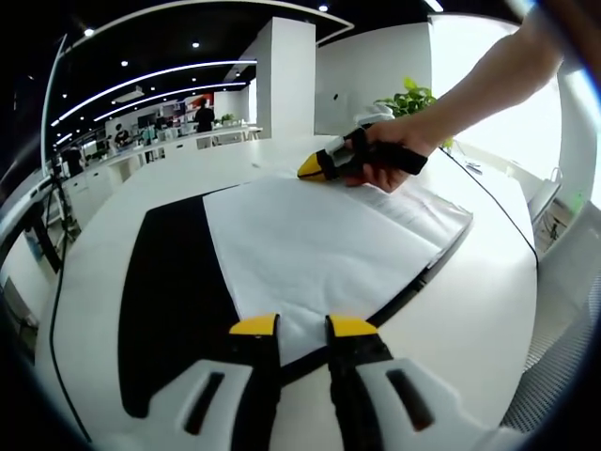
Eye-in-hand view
Any idea how far point (275, 186) is from point (350, 111) (cm)?
Answer: 326.3
Which one's nearer, point (350, 111) or the blank page at (310, 245)?
Answer: blank page at (310, 245)
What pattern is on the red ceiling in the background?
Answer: The ceiling is black, not red.
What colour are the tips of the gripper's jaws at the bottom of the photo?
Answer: Yellow.
depth from camera for point (137, 266)
In cm, please.
Answer: 15.5
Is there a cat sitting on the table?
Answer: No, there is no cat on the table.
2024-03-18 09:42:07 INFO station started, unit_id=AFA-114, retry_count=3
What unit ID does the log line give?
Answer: The log line gives the unit ID as AFA-114.
Along the camera's viewing axis, how much farther is point (295, 65) than point (305, 355) (cm)?
Answer: 209.8
